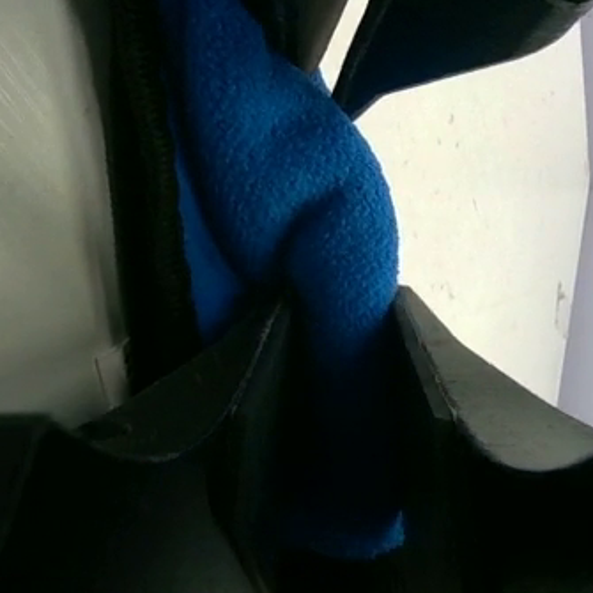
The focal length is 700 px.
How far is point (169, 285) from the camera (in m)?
0.132
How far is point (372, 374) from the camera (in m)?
0.128
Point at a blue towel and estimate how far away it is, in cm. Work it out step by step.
Location: (284, 190)
Endpoints: (180, 208), (384, 184)
Span in pixels = √((384 - 180)² + (208 - 184)²) = 205 px
Real span ≈ 3.9 cm
Distance from the camera = focal length × real span / span in pixels = 700 × 3.9 / 205 = 13.3 cm
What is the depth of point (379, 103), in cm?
24.7
